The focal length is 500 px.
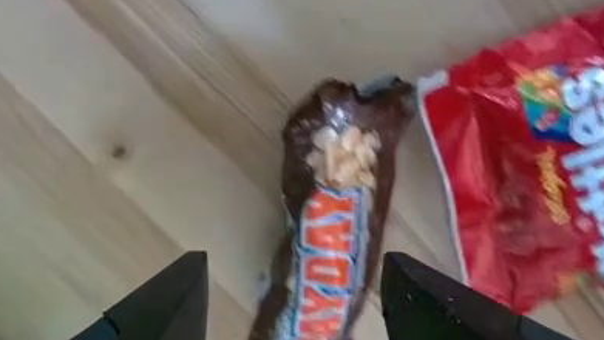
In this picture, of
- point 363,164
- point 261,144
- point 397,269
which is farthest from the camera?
point 261,144

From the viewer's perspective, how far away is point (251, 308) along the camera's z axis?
164mm

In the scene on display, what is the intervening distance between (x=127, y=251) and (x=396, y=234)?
86 millimetres

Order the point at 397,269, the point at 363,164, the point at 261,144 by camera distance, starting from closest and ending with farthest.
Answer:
the point at 397,269 → the point at 363,164 → the point at 261,144

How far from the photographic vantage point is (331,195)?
0.121 meters

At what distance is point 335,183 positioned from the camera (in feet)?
0.393

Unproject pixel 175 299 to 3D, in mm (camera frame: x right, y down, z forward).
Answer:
(-20, 21, 78)

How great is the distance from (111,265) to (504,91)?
12.9 cm

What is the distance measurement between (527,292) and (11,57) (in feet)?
0.536

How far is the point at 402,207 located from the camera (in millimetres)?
147

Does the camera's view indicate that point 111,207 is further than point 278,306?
Yes

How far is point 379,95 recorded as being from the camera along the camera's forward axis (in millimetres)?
123

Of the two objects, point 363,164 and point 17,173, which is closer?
point 363,164

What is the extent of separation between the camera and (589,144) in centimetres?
12.8

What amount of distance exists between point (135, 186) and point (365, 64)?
0.078 meters

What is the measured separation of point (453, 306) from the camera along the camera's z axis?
0.266 feet

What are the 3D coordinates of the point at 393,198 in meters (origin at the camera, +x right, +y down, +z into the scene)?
(0.026, 0.008, 0.147)

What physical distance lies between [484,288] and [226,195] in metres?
0.080

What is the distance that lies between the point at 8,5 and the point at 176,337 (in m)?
0.116

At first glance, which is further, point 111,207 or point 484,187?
point 111,207

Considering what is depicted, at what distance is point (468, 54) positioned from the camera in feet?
0.435

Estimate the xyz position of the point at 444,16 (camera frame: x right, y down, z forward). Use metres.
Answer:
(0.035, -0.038, 0.130)

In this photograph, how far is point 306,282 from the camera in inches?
5.11
